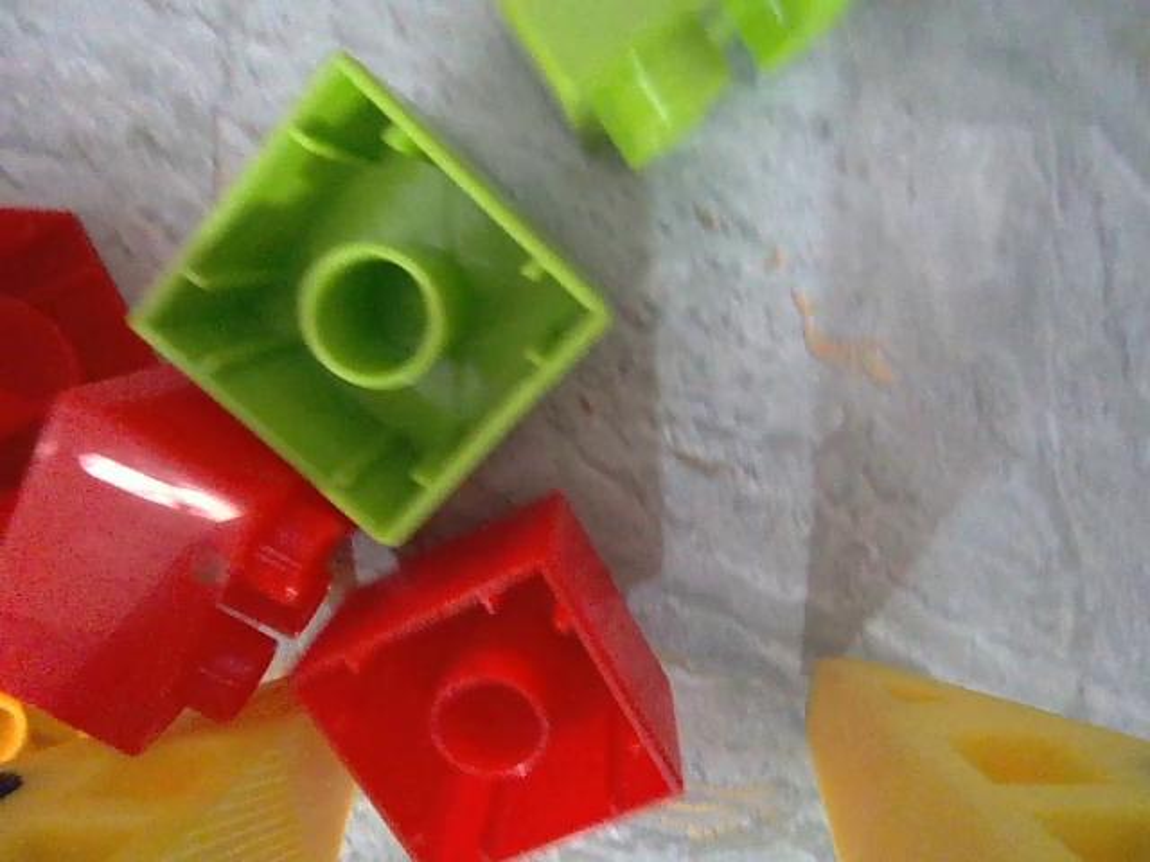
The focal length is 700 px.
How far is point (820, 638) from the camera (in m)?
0.094
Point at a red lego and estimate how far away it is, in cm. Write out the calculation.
Location: (162, 528)
Opposite edges: (21, 494), (282, 631)
Span in the image = √((282 - 21)² + (631 - 494)²) = 295 px
Actual span ≈ 2.6 cm
Distance = focal length · actual span / span in the image = 700 · 2.6 / 295 = 6.2 cm
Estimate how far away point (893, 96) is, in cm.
7.7
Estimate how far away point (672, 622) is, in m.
0.095
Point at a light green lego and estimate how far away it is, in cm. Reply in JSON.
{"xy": [362, 304], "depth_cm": 8.0}
